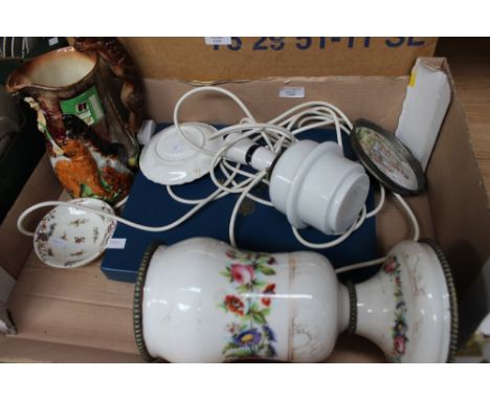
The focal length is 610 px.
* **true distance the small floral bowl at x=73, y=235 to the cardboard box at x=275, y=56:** 0.33 m
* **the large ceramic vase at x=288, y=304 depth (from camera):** 0.55 m
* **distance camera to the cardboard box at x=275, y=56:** 0.72 m
